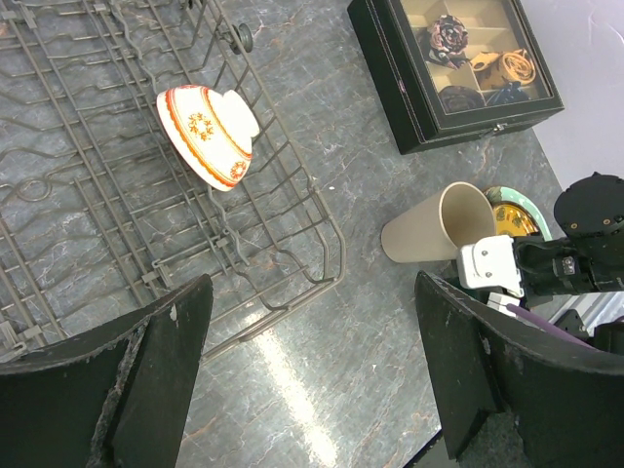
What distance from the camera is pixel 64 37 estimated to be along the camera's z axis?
1.299 ft

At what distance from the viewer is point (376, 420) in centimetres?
46.3

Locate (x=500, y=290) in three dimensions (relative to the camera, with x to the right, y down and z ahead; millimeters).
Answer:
(165, 50, 342)

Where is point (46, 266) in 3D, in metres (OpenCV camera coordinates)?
(-0.249, 0.029, 0.347)

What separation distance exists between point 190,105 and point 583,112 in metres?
0.732

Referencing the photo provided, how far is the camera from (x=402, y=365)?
1.631 ft

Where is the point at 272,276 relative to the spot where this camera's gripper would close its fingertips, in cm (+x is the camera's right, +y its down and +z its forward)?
(-5.0, 2.9, 29.4)

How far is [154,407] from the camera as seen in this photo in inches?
3.81

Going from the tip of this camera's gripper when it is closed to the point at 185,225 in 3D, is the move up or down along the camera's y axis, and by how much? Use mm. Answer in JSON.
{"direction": "up", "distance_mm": 29}

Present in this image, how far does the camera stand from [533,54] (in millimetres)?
672

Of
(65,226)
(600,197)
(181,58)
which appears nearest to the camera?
(600,197)

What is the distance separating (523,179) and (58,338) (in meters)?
0.738

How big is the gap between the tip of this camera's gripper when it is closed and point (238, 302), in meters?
0.288

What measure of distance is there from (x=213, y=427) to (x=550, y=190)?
0.717 metres

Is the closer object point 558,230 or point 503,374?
point 503,374

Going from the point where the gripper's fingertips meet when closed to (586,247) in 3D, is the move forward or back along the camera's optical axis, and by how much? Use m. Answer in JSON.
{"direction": "forward", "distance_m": 0.164}

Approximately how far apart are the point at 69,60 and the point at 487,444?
47.7 cm

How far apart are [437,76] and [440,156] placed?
12.5 centimetres

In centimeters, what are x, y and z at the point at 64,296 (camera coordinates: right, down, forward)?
(-23.3, 5.7, 34.8)

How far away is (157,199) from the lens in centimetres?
40.4

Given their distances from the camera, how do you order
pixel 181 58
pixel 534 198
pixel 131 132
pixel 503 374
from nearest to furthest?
pixel 503 374, pixel 131 132, pixel 181 58, pixel 534 198

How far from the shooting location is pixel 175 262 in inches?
15.63

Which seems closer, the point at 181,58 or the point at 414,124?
the point at 181,58

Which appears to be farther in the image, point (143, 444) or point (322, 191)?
point (322, 191)

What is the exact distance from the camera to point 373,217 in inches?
20.78

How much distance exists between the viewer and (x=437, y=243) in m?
0.425

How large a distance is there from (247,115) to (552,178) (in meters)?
0.647
